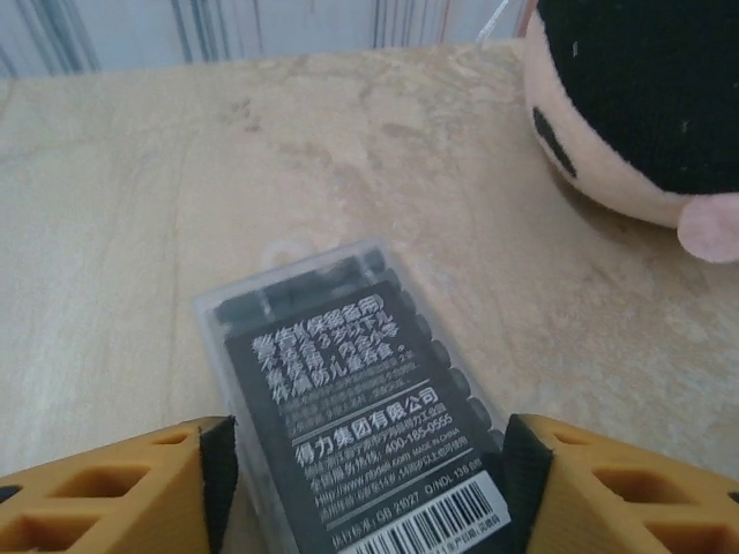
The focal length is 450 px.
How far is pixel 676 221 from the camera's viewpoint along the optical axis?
0.396 ft

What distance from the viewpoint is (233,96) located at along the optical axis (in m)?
0.196

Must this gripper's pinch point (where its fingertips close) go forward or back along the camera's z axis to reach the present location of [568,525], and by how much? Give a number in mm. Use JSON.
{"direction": "back", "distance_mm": 27}

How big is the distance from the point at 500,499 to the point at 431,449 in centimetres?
1.8

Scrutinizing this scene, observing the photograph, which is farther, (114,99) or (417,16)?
(417,16)

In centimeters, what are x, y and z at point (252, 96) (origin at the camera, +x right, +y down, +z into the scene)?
(-5.2, -7.8, 19.6)

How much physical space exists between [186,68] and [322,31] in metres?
0.101

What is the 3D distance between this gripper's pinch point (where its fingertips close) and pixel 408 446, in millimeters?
13

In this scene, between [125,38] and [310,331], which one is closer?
[310,331]

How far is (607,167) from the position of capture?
12.3 centimetres

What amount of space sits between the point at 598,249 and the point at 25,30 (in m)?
0.297

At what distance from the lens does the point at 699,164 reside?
4.21 inches

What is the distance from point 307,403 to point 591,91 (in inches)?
4.28

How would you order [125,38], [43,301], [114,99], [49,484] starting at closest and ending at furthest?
1. [49,484]
2. [43,301]
3. [114,99]
4. [125,38]

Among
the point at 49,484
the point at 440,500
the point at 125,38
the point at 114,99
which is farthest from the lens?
the point at 125,38

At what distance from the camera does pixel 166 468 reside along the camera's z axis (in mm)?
69

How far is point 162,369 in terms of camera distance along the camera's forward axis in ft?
0.371

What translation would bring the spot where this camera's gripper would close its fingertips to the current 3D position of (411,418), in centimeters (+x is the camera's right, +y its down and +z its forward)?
(0.9, -0.1, 1.4)

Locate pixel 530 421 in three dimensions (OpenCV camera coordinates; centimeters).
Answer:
(3.1, 2.8, 8.6)

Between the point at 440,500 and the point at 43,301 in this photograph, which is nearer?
the point at 440,500

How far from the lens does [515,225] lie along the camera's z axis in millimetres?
154

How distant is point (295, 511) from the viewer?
0.308ft

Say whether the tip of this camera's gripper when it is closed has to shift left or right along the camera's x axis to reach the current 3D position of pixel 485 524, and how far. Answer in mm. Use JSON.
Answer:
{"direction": "right", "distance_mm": 23}

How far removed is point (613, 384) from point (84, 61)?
0.301 m

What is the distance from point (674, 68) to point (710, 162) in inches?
0.93

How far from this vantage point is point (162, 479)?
66 millimetres

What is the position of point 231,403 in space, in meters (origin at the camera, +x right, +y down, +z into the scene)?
(-0.034, 0.031, 0.108)
